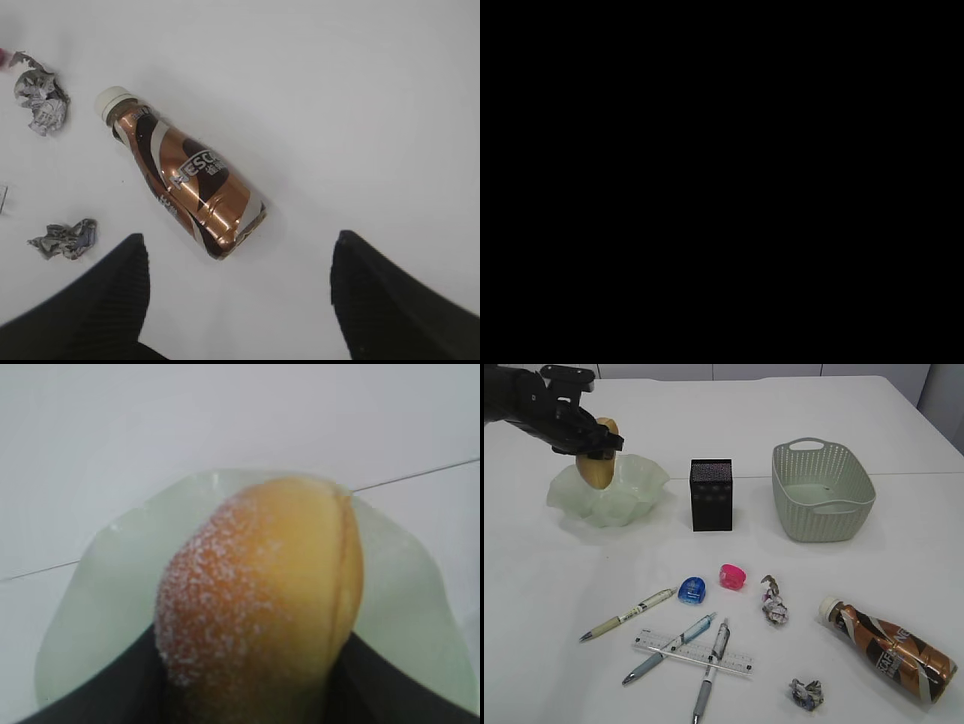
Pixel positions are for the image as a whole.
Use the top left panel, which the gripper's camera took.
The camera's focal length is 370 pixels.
- Along the tool's pointing axis, how far past the tip is the coffee at 188,180, in mm?
= 140
- The coffee at 188,180 sideways from the fingers: how far, in mm? Count right as positive.
= -34
